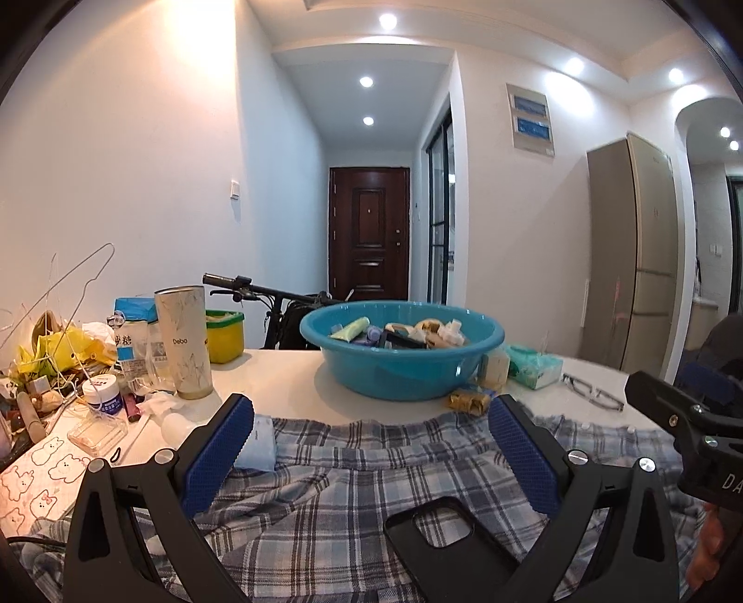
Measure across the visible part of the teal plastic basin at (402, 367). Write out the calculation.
Physical size: about 21.7 cm
Opposite edges: (317, 346), (482, 355)
Apparent size = sqrt((482 - 317)^2 + (355 - 346)^2) = 165 px
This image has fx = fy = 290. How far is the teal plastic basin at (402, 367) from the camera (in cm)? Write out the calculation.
Distance from the camera = focal length * physical size / apparent size = 290 * 21.7 / 165 = 38.1 cm
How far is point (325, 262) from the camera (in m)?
3.949
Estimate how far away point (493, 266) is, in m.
1.565
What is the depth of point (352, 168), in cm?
390.8
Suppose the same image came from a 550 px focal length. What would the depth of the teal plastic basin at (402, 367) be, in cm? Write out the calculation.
Distance from the camera = focal length * physical size / apparent size = 550 * 21.7 / 165 = 72.3 cm
